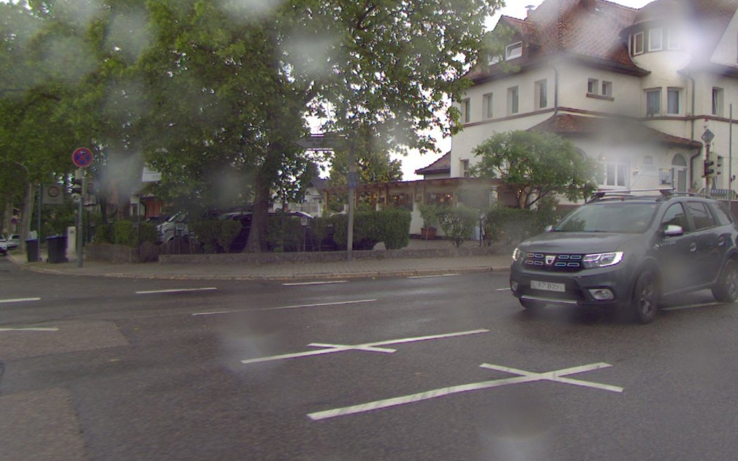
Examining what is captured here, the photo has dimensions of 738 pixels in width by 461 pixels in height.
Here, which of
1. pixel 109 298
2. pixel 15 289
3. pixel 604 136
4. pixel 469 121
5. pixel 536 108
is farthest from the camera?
pixel 469 121

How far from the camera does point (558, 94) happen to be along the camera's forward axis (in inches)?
1162

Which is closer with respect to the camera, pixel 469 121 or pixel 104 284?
pixel 104 284

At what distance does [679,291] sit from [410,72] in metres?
8.03

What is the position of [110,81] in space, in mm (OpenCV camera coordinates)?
(-6807, -3759, 15474)

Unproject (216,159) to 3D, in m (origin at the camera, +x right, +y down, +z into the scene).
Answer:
(-4.50, -2.01, 17.62)

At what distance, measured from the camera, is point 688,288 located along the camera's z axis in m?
9.89

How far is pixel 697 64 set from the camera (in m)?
30.6

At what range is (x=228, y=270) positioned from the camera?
49.6ft

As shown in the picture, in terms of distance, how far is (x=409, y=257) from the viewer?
1658 centimetres

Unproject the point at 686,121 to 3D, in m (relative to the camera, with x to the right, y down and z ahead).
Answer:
(16.46, -5.48, 31.51)

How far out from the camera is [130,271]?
15.6 m

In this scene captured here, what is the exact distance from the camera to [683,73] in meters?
31.5

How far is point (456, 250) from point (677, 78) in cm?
2088

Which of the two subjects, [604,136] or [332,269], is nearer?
[332,269]

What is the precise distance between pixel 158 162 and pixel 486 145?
35.9 ft

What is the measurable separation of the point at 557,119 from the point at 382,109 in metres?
15.0

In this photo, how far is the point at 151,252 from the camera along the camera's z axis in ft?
65.7

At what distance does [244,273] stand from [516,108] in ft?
71.1

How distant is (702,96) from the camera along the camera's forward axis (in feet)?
102

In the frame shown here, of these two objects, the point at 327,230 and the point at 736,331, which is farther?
the point at 327,230

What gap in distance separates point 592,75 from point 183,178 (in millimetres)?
23097

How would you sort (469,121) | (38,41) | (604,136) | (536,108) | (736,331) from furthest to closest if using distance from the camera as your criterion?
(469,121) → (536,108) → (604,136) → (38,41) → (736,331)
